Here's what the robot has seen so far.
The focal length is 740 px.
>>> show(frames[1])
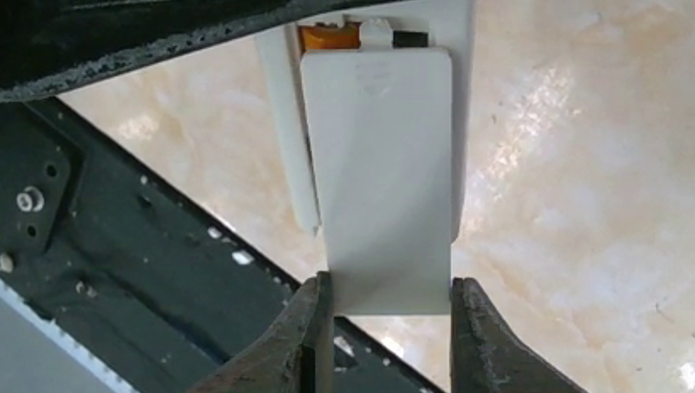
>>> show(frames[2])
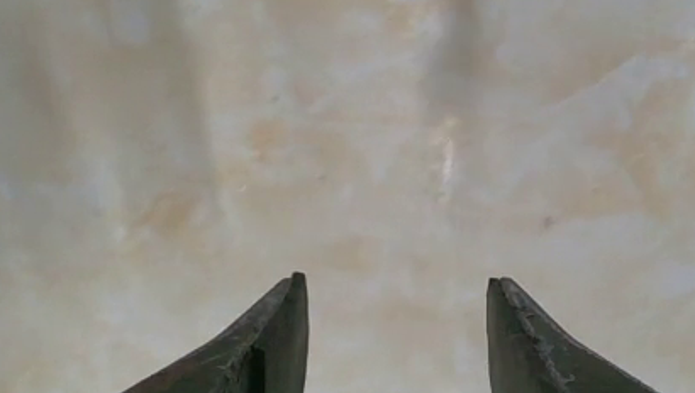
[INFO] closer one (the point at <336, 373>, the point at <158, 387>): The point at <158, 387>.
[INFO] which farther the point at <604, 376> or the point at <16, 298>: The point at <16, 298>.
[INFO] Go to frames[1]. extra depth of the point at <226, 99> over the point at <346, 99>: 0.22 m.
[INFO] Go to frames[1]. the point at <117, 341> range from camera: 0.40 m.
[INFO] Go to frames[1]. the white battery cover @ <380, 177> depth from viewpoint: 0.13 m.
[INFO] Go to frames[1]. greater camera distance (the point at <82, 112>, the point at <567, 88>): The point at <82, 112>.
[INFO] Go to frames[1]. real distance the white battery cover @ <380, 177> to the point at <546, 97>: 0.16 m.
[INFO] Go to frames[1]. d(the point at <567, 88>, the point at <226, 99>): 0.15 m.
